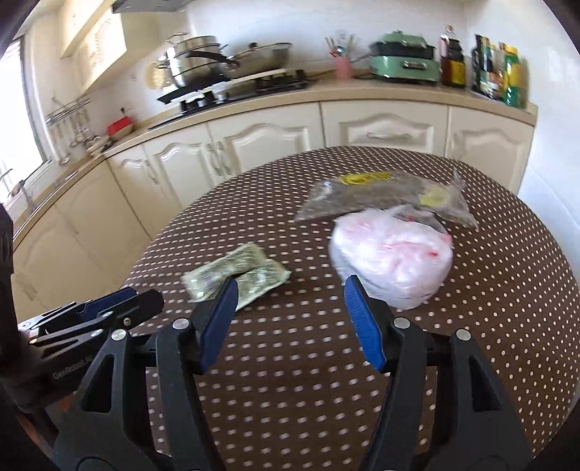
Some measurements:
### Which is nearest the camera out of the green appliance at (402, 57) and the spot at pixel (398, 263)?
The spot at pixel (398, 263) sits closer.

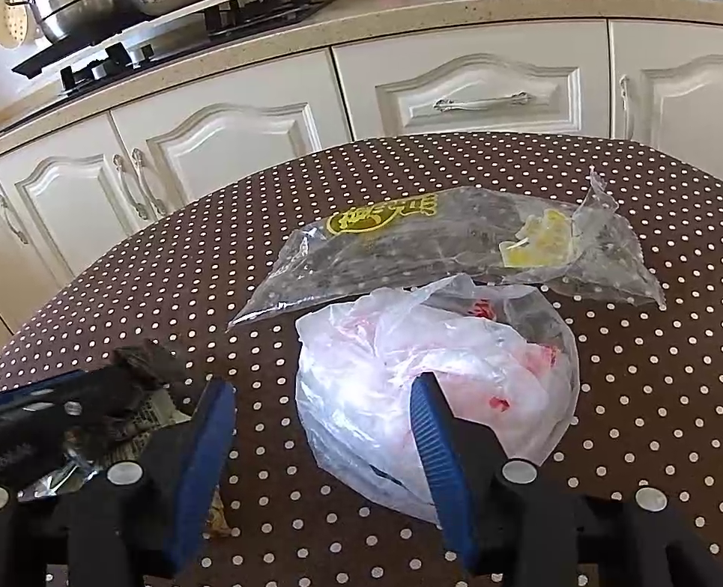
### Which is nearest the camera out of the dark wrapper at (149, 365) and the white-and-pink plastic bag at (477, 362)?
The white-and-pink plastic bag sits closer.

